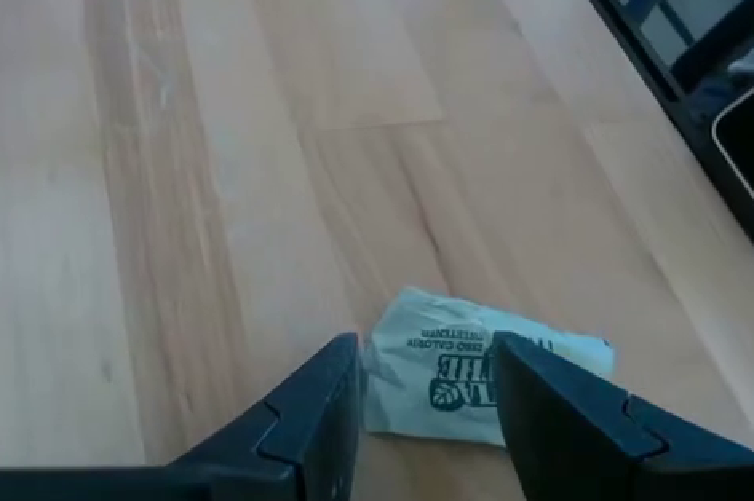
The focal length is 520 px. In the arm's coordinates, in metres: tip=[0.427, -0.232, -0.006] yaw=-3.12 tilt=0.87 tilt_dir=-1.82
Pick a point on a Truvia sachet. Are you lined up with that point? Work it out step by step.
Truvia sachet: at (484, 385)
Spot straight below the gripper: (421, 349)
Offset right in the image ≈ 0.008 m
Offset up in the image ≈ -0.010 m
Image right, in the arm's axes = (cos(yaw), sin(yaw)) = (cos(-3.12), sin(-3.12)) = (-1.000, -0.022)
Image up, in the arm's axes = (-sin(yaw), cos(yaw)) = (0.022, -1.000)
Move = offset right · image right + offset up · image up = 0.008 · (-1.000, -0.022) + (-0.010) · (0.022, -1.000) = (-0.008, 0.010) m
New position = tip + move = (0.427, -0.232) + (-0.008, 0.010) = (0.419, -0.222) m
Length of the move = √((-0.008)² + 0.010²) = 0.013 m
Lined up (within 0.02 m)? 0.013 < 0.02, so yes
